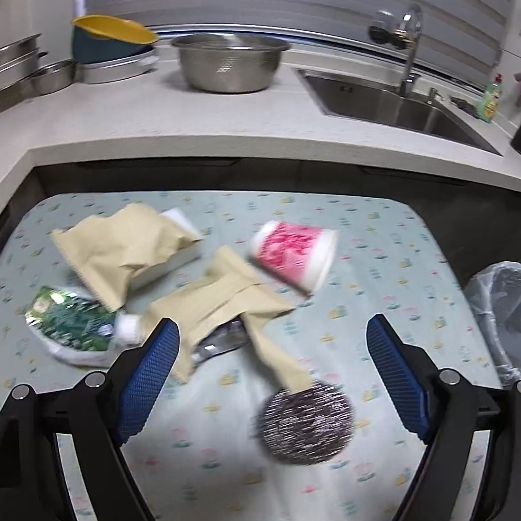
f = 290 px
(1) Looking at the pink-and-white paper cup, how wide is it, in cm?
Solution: 8.8 cm.
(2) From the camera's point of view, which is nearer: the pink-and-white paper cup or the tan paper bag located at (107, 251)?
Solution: The tan paper bag.
